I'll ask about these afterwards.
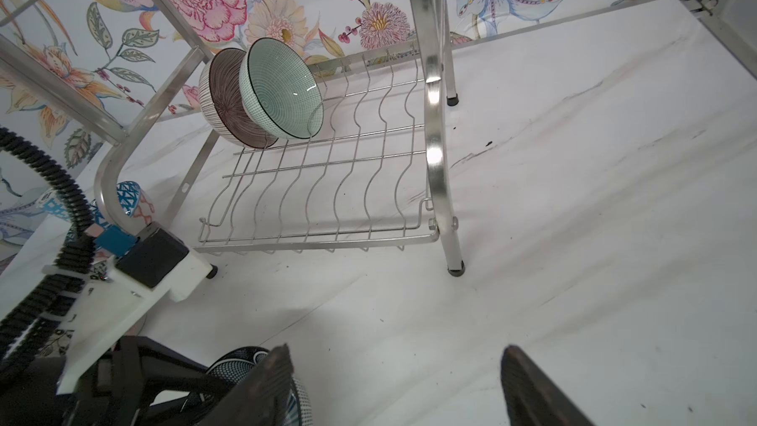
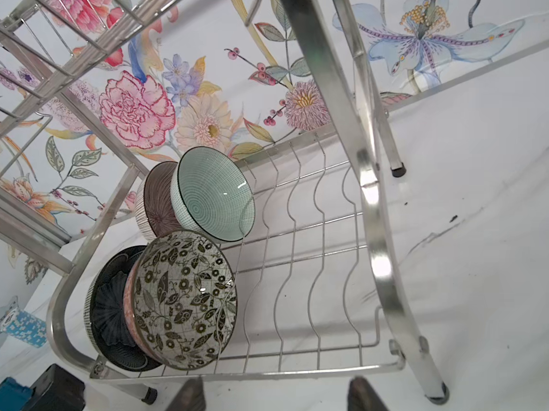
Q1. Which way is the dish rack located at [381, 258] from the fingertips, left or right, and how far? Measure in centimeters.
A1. 6.0 centimeters to the right

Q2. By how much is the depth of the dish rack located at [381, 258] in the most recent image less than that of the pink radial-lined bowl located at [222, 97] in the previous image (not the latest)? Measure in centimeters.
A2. 15.1 centimeters

